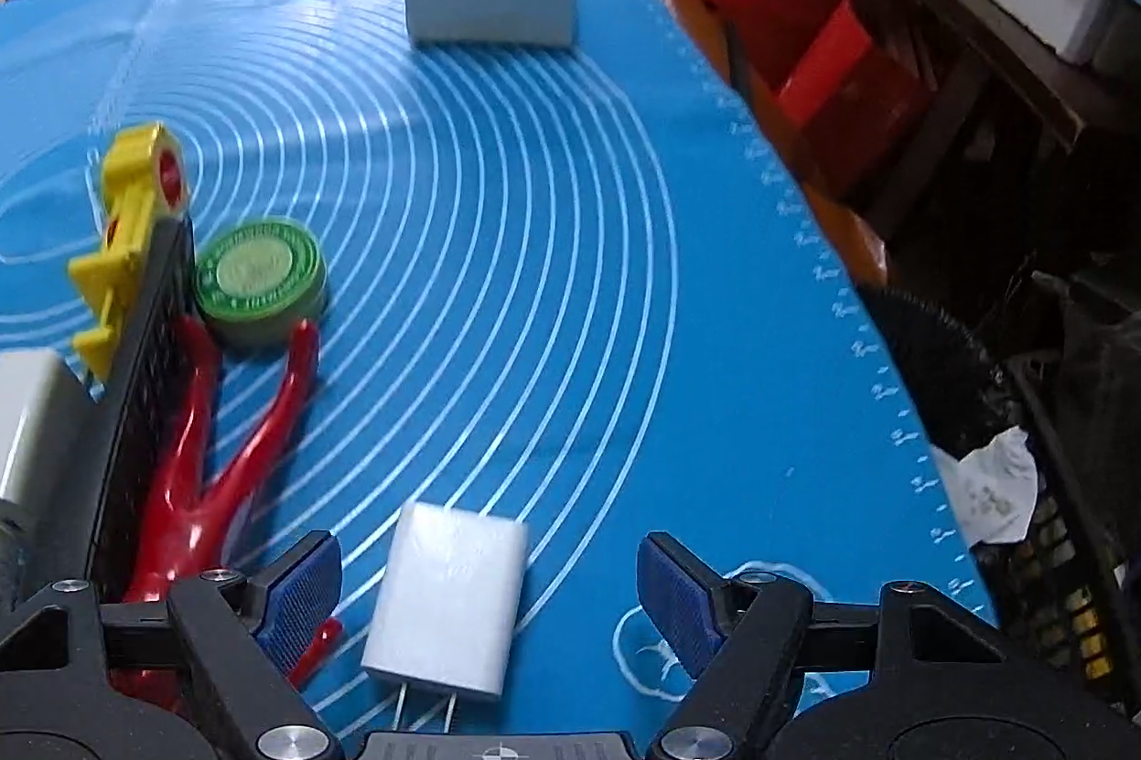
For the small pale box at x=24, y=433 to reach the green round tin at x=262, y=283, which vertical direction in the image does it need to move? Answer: up
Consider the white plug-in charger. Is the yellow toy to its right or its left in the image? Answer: left
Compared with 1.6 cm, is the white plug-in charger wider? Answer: yes
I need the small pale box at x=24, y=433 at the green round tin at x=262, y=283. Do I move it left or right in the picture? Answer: right
